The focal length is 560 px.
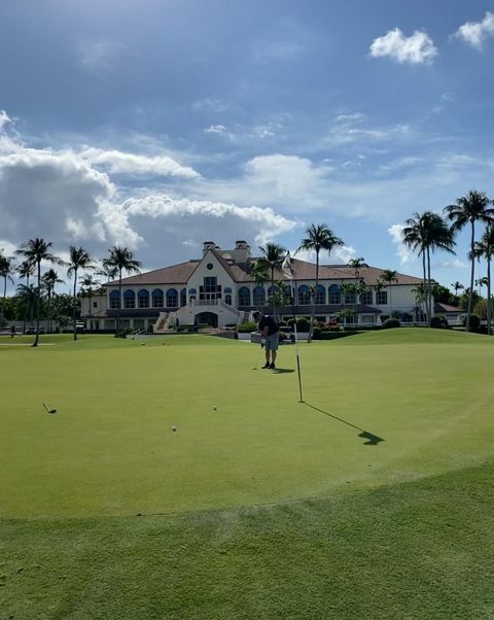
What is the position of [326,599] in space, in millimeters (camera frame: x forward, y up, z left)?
(3621, -1882, -518)

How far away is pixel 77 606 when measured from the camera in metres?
3.56

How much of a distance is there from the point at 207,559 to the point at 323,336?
57562 mm

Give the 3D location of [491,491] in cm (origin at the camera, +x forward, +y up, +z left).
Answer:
(525, -171, -230)

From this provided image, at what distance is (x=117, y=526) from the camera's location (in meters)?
4.53

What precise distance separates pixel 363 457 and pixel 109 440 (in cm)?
359

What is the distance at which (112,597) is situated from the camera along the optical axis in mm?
3648

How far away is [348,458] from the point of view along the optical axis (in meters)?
6.40

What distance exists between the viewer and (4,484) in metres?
5.71

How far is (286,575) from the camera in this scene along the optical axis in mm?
3896

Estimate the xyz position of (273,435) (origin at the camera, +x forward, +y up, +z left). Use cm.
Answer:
(785, -176, -37)

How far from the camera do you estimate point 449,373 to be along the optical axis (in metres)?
15.5

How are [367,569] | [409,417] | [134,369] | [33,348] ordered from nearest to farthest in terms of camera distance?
[367,569] < [409,417] < [134,369] < [33,348]

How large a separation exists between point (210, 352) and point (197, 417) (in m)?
22.2

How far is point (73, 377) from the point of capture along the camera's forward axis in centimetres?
1758

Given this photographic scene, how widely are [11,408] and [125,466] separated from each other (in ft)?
18.4

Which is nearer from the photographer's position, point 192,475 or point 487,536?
point 487,536

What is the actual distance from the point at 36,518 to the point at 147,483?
122 cm

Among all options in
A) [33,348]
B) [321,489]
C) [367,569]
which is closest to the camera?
[367,569]

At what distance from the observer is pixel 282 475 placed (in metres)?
5.84

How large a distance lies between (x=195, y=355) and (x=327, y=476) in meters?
23.2

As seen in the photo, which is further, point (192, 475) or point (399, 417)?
point (399, 417)

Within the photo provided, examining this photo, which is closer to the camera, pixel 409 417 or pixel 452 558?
pixel 452 558
